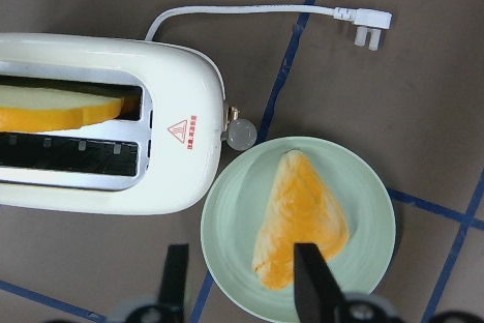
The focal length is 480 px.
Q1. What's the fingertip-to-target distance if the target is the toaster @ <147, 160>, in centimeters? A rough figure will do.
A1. approximately 20 cm

